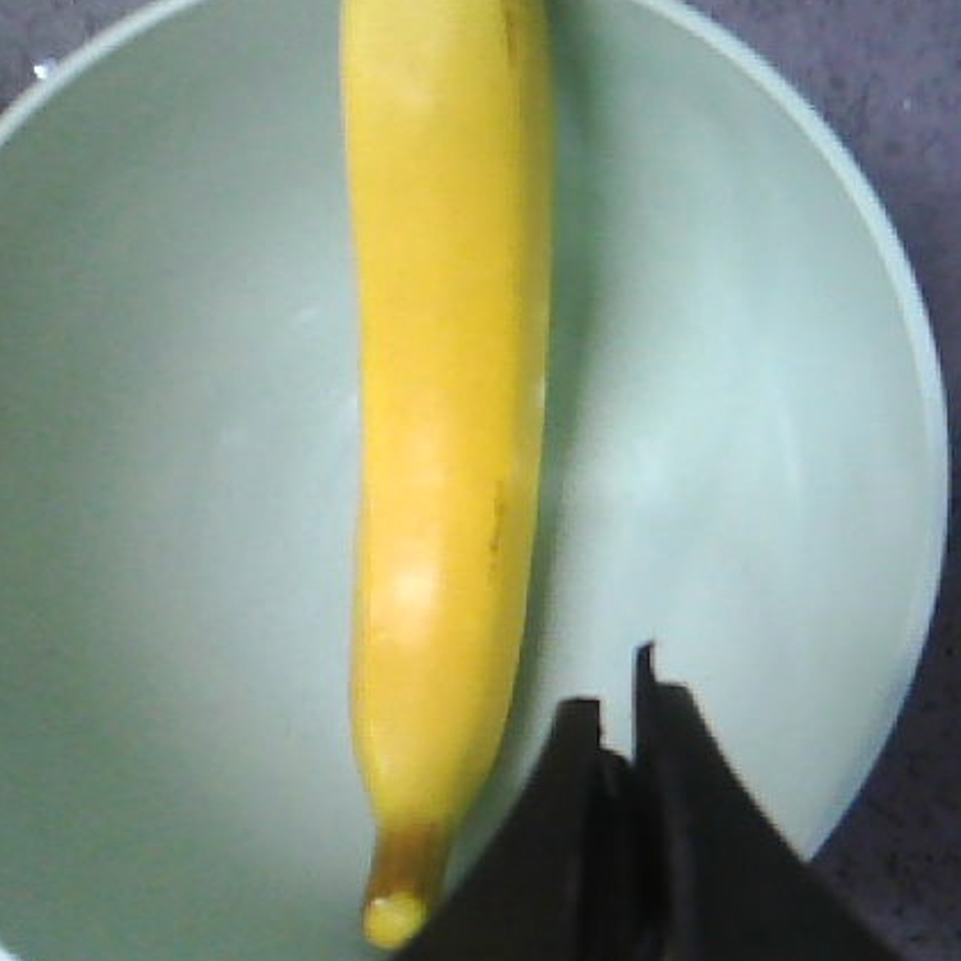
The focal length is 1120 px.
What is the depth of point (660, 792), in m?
0.09
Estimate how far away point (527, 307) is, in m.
0.22
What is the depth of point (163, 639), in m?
0.26
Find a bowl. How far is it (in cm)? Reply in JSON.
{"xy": [122, 795], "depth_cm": 22.6}
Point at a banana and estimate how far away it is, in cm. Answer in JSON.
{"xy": [447, 69], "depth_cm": 19.3}
